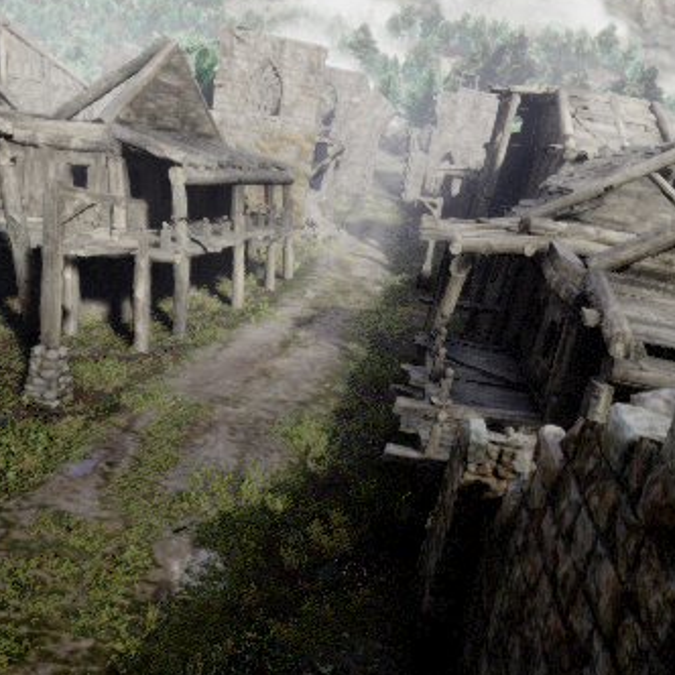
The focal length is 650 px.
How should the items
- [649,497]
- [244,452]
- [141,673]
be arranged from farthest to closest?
[244,452]
[141,673]
[649,497]

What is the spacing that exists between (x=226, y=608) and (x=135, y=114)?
17.7 meters

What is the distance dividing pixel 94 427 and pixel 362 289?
64.5ft

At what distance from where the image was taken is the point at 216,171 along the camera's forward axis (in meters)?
22.7

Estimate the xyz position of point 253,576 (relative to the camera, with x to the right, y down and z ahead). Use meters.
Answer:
(-1.24, 3.65, 9.93)

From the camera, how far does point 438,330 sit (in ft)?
55.7

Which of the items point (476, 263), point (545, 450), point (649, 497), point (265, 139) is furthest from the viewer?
point (265, 139)

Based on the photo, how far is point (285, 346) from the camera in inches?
826

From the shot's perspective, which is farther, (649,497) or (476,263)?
(476,263)

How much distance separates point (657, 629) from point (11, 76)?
47.2 meters

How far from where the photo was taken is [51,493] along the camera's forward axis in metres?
11.2

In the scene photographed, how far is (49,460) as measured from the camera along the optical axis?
11945 mm

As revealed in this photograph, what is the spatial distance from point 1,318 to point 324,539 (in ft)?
45.1

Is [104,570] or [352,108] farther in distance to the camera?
[352,108]

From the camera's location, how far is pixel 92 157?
68.0 feet

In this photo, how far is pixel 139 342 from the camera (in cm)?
1885

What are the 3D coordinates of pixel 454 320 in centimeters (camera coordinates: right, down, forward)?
(536, -75, 2895)

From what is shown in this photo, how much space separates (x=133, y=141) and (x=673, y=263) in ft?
51.2

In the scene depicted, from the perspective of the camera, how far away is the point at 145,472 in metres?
12.2

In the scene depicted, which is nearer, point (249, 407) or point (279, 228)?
point (249, 407)

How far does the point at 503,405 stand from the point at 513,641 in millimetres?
7934

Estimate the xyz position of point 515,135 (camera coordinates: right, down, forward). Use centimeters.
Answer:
(1075, -1204, 3847)

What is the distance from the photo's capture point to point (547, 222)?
53.8ft
